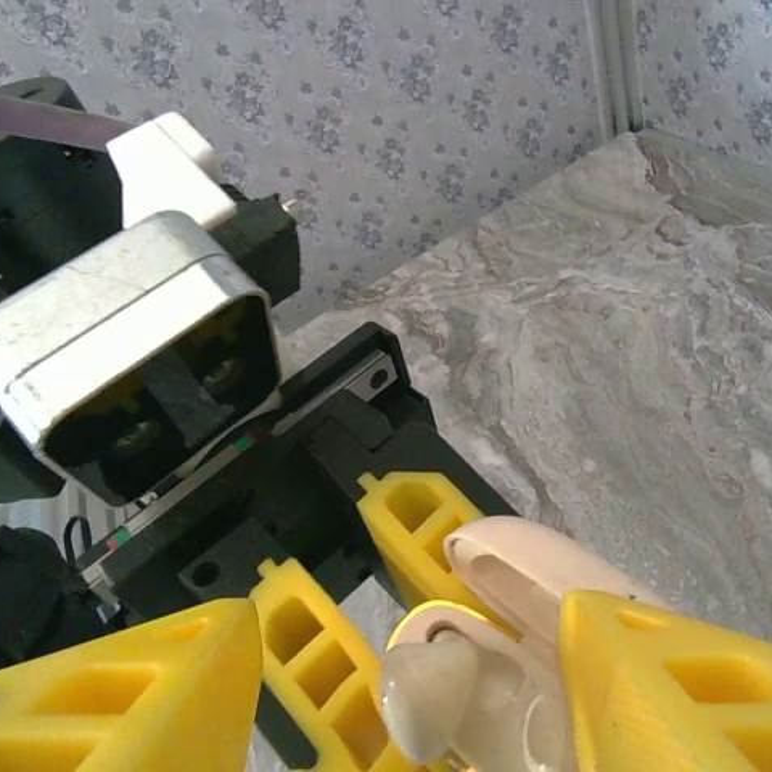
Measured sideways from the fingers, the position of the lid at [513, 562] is 0.7 in to the right.
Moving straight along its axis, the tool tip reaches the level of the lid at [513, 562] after 0.6 in.
